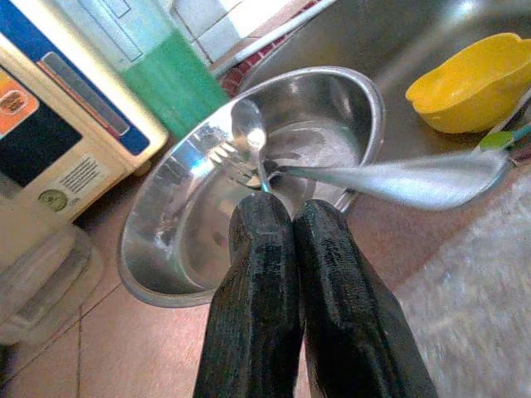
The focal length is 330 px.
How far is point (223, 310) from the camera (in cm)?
6.1
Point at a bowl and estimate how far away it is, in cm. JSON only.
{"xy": [321, 112], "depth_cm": 20.1}
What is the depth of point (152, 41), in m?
0.243
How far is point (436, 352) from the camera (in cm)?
9.4
